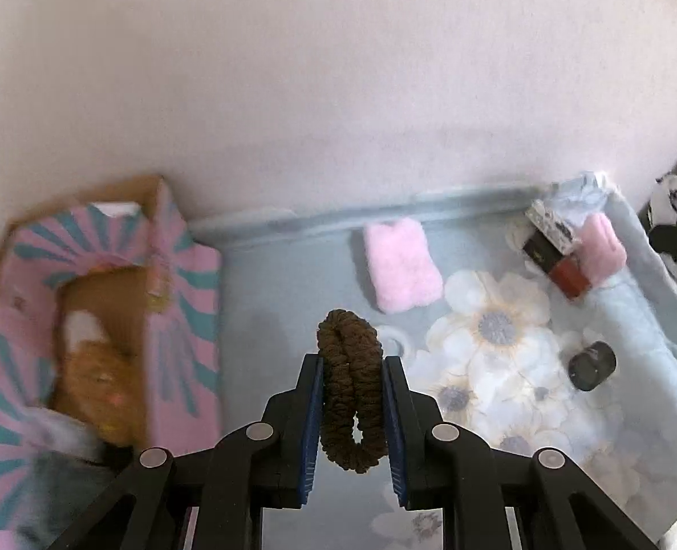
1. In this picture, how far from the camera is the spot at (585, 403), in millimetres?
Estimated at 255 mm.
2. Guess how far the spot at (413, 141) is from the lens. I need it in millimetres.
Looks like 287 mm.
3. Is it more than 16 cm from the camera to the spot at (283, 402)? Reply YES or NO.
NO
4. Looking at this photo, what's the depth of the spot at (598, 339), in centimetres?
The spot at (598, 339) sits about 29.1 cm away.
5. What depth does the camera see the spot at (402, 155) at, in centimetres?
Close to 29.6 cm.
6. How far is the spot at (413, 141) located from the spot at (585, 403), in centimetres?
Roughly 29.1 cm in a straight line.
